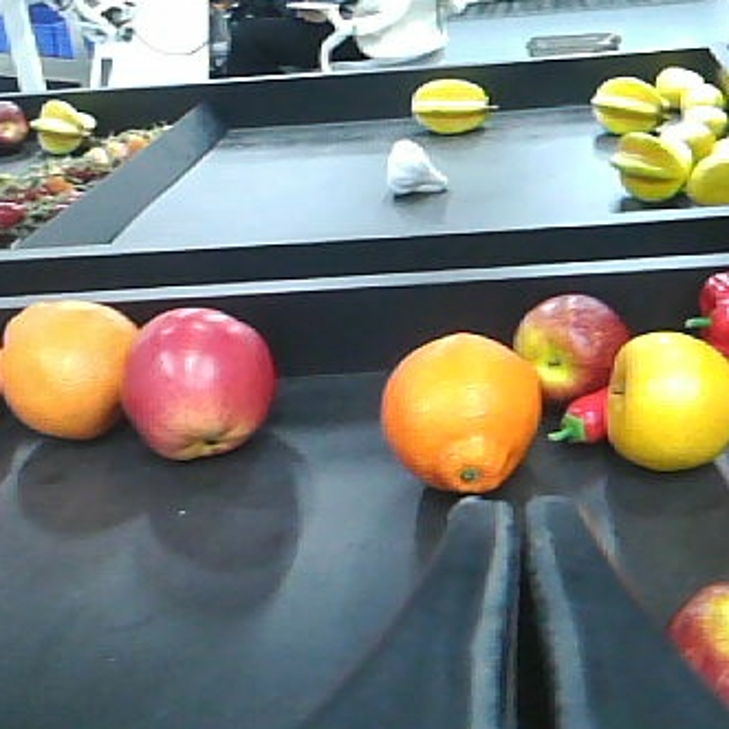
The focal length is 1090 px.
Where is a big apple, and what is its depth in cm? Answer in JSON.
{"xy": [199, 375], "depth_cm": 67.6}
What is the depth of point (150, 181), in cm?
128.6
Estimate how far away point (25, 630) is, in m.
0.563
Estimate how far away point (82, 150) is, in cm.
150.6
